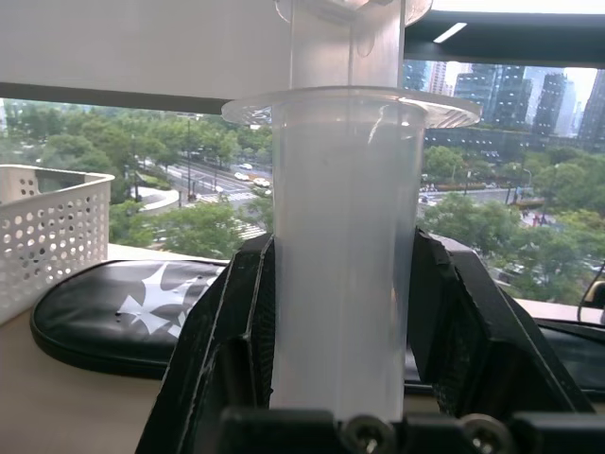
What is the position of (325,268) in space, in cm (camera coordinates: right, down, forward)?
(0.7, 1.0, 8.5)

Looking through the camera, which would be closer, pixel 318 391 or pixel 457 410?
pixel 457 410

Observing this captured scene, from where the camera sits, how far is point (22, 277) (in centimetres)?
36.2

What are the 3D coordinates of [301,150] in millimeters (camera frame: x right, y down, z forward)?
(1, -17, 85)

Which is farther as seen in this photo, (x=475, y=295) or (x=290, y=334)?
(x=290, y=334)

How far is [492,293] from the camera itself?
66 millimetres

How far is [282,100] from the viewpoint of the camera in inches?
3.38

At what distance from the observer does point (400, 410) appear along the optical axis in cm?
10.0

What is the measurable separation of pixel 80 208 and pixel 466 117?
1.447 feet

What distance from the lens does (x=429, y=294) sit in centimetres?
7.7

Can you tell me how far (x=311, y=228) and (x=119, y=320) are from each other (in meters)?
0.340

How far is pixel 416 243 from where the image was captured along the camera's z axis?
90 millimetres

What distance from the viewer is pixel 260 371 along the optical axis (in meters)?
0.066

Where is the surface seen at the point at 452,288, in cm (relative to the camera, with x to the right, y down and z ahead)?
(2.9, 1.1, 6.9)

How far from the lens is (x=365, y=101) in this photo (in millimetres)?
78

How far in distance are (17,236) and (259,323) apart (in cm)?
38.3

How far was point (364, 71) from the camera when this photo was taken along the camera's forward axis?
0.289ft

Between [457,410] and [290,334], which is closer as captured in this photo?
[457,410]

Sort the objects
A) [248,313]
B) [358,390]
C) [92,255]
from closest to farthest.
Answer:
1. [248,313]
2. [358,390]
3. [92,255]

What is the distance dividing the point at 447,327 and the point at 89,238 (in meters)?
0.462

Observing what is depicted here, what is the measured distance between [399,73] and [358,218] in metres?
0.041

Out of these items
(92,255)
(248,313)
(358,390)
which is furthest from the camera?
(92,255)

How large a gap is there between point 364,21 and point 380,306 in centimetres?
6.6
